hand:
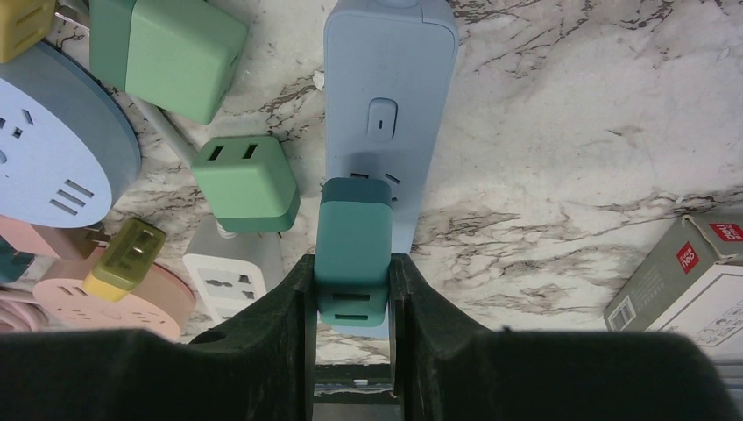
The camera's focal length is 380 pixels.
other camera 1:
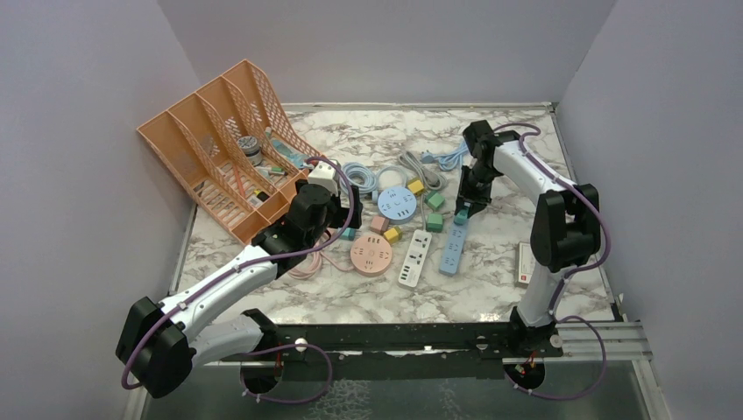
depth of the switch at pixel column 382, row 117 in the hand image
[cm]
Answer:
The switch at pixel column 382, row 117 in the hand image sits about 14 cm away.
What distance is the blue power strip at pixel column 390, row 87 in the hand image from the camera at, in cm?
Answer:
Maybe 13 cm.
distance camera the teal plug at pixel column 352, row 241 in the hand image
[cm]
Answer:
I'd estimate 13 cm.
